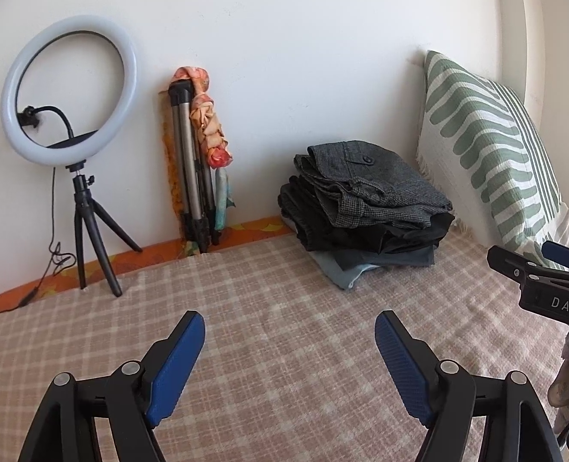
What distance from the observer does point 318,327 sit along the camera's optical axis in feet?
1.06

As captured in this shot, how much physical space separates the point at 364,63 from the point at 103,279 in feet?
2.27

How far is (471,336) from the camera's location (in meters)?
0.28

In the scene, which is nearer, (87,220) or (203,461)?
(203,461)

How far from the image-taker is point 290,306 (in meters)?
0.36

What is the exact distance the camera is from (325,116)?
509 millimetres

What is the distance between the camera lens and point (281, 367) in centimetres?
27.4

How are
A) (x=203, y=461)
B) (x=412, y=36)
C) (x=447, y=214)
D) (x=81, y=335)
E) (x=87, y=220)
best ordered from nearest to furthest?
(x=203, y=461)
(x=81, y=335)
(x=87, y=220)
(x=447, y=214)
(x=412, y=36)

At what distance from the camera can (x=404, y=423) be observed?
19.9cm

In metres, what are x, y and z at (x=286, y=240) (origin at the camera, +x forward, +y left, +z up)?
(0.496, -0.004, -0.017)

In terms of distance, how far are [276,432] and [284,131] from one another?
488 mm

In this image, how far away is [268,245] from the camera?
0.48 meters

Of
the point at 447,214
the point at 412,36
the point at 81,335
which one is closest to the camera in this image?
the point at 81,335

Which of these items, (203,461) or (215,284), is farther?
(215,284)

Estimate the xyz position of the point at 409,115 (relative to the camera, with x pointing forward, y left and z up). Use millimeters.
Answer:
(583, -319, 302)

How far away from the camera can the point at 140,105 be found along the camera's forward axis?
1.201 feet

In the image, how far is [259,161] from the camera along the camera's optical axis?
50.7 cm

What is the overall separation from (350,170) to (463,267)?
280 millimetres

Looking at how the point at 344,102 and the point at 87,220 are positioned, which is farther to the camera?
the point at 344,102

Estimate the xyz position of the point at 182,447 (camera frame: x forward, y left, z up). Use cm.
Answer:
(18.4, 10.4, -21.4)

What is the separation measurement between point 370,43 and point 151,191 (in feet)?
1.80

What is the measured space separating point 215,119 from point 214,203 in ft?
0.48

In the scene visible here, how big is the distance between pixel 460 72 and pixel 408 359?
695 mm
